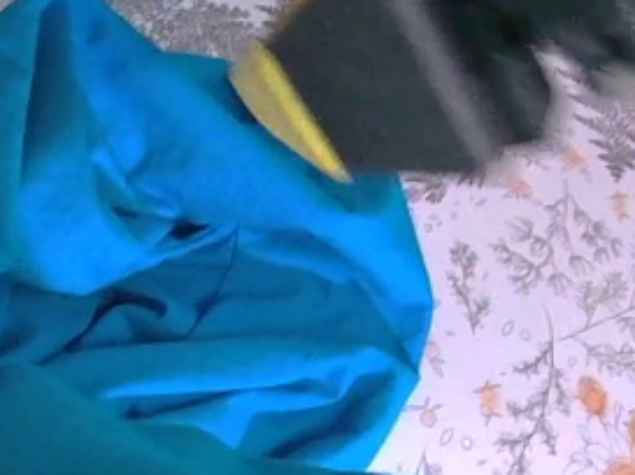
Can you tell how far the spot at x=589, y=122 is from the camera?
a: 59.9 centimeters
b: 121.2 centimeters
a
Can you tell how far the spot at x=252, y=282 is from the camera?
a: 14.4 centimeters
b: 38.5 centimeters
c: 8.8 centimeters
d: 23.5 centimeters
b
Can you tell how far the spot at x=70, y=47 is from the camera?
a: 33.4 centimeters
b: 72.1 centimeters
a
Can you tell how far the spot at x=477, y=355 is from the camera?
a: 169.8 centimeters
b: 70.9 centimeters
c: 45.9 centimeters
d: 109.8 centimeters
c
